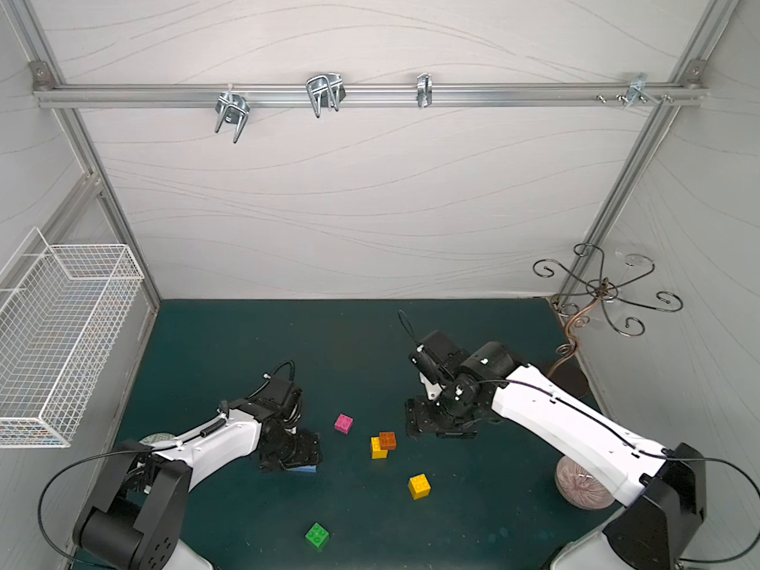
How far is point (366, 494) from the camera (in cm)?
88.6
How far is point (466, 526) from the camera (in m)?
0.84
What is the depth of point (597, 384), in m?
1.11
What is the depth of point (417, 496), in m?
0.86
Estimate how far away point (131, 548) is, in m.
0.44
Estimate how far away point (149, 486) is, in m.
0.50
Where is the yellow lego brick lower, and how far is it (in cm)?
(419, 486), 85.6 cm
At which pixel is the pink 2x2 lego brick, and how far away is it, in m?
(344, 423), 0.962 m
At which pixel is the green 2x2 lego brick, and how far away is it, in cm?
(317, 536), 79.3 cm
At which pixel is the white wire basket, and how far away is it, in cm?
(8, 363), 67.7 cm
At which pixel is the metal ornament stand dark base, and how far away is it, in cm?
(588, 260), 114.0 cm
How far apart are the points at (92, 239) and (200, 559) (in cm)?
73.9
